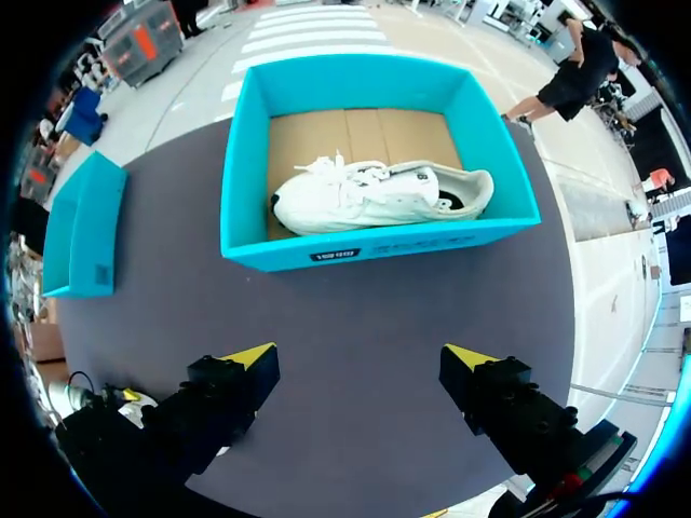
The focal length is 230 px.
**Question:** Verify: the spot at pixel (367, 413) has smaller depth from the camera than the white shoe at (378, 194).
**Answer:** No

